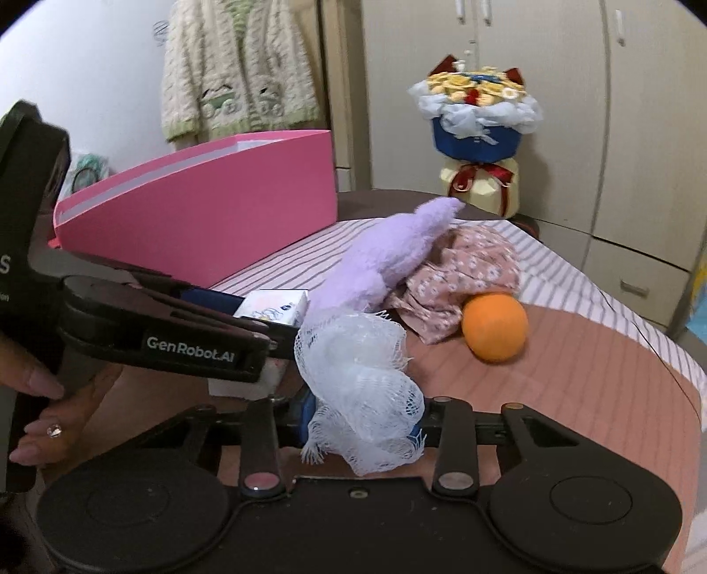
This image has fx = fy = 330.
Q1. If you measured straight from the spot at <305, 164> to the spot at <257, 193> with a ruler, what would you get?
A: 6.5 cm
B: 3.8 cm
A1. A

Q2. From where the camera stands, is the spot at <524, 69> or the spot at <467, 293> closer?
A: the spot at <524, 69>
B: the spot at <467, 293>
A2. B

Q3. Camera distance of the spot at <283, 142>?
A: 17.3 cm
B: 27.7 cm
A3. B

